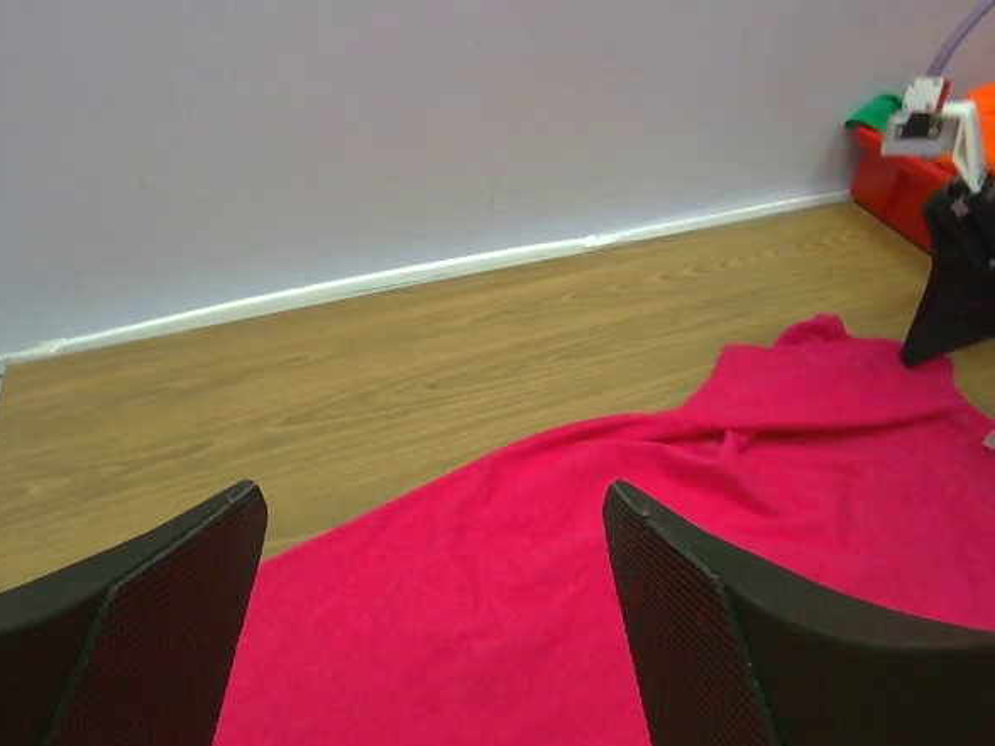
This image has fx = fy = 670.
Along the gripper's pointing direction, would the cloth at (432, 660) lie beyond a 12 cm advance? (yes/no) no
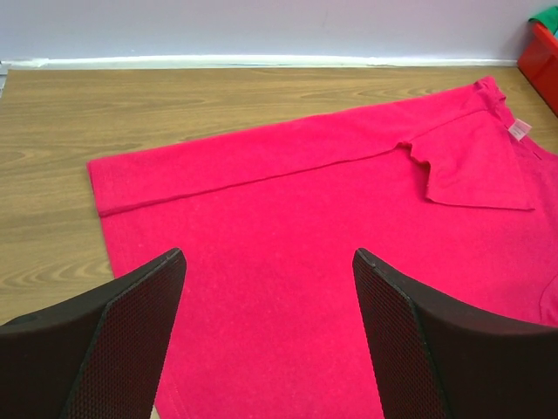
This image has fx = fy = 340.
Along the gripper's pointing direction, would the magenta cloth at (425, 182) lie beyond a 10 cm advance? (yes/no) yes
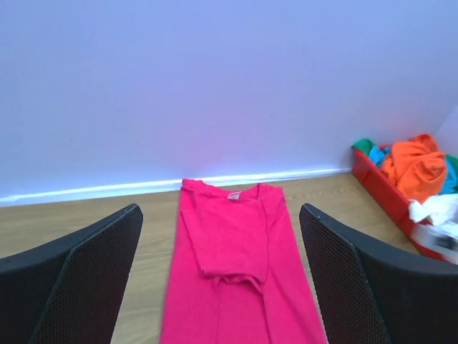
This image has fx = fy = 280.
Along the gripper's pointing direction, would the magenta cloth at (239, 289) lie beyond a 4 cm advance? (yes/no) yes
